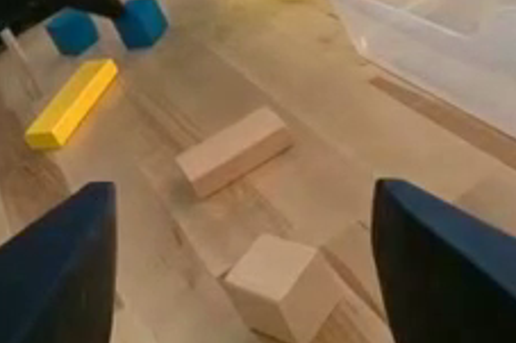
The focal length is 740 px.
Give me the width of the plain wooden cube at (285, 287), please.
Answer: 4.2 cm
